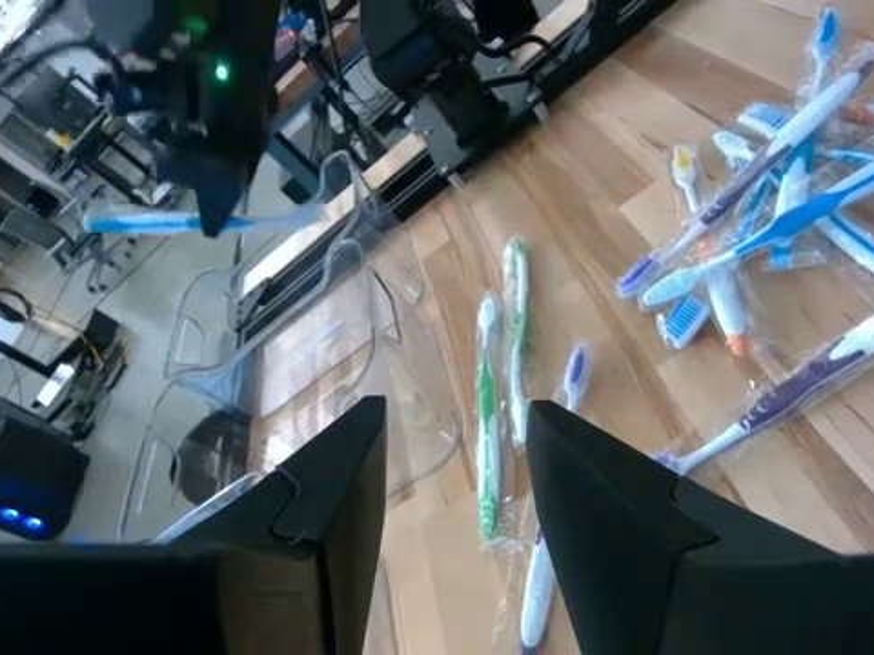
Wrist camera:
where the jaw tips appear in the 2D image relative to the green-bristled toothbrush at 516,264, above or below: below
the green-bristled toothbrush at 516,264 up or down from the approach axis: down
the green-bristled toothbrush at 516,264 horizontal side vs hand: right
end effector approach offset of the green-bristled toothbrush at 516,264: 362 mm
